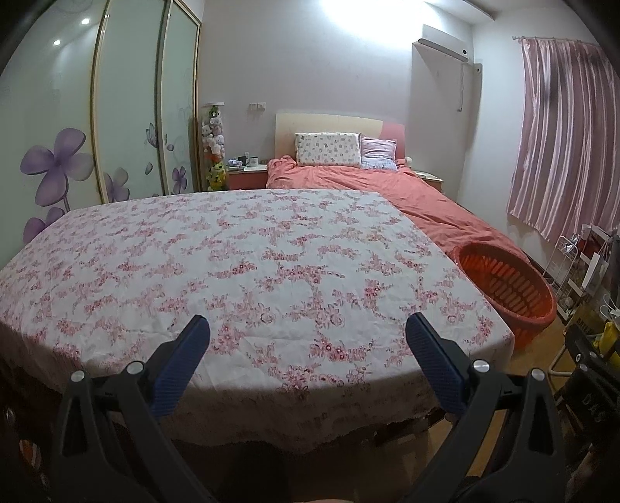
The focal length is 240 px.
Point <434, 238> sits 100.6 centimeters from the camera.
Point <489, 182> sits 230.0 centimeters from the camera.
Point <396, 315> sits 26.7 centimeters from the camera.
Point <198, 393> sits 16.9 centimeters from the camera.
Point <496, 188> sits 219.8 centimeters from the camera.
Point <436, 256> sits 38.9 centimeters from the camera.
